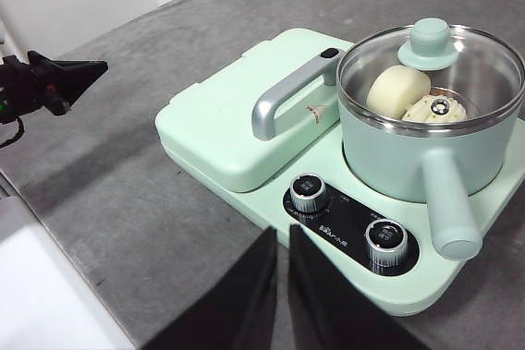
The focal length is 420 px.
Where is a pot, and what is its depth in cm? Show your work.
Location: (422, 162)
Edge pixels: (339, 109), (503, 155)
Size in pixels = sqrt((503 - 339)**2 + (155 - 109)**2) = 170 px
Physical size ~ 14.6 cm
Depth = focal length * physical size / size in pixels = 420 * 14.6 / 170 = 36.1 cm
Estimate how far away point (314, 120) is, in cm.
44.1
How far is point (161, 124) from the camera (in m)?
0.47
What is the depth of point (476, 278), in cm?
37.0
